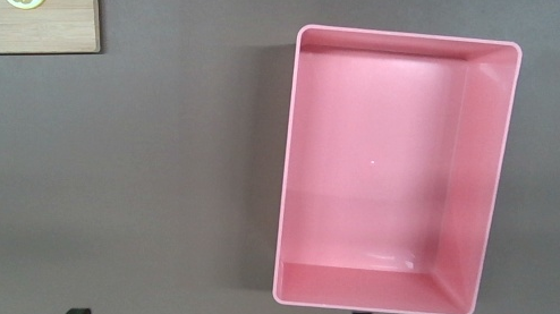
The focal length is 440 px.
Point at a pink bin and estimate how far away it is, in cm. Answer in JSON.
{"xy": [399, 116], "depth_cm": 58.3}
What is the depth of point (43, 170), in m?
0.60
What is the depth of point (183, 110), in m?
0.59
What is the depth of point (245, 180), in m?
0.60
